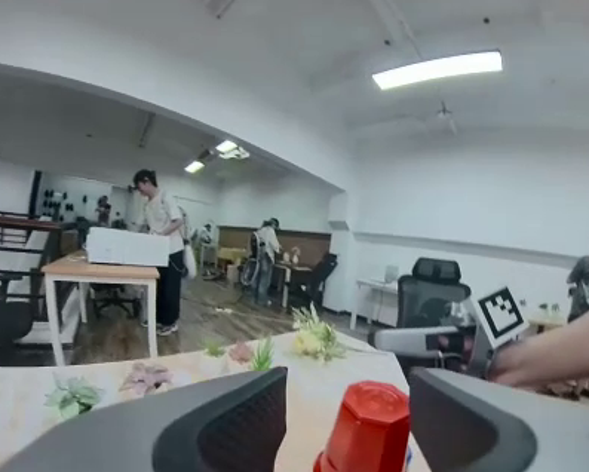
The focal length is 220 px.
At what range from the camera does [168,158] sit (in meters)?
6.010

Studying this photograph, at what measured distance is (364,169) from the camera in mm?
3703

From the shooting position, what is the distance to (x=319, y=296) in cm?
382.8

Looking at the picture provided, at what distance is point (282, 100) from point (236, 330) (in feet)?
9.696

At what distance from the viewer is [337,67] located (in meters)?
2.648

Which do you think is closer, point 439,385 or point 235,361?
point 439,385

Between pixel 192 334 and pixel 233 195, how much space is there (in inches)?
196.50

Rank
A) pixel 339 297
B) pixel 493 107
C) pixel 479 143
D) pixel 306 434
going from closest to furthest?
pixel 306 434 → pixel 493 107 → pixel 479 143 → pixel 339 297

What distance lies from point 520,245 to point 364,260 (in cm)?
232.2

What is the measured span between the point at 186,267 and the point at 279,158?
1.730 metres

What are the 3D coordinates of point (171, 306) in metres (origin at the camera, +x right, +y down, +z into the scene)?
(-1.423, 0.755, 2.427)

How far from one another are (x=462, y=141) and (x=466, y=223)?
1240 mm

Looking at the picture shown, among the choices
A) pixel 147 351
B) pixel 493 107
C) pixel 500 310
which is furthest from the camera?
pixel 493 107

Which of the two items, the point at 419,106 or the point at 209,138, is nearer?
the point at 419,106

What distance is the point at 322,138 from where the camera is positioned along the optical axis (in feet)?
10.879

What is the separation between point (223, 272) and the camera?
19.231 ft

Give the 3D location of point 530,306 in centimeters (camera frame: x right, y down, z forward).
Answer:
(278.3, 79.7, 166.3)

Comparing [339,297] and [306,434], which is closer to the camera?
[306,434]

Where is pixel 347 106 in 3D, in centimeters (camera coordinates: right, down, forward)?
(74.8, -205.9, 324.9)

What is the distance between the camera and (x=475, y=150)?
2.409 metres

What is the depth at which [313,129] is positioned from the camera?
126.16 inches

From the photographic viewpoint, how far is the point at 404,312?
4.537ft

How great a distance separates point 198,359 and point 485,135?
380.6cm
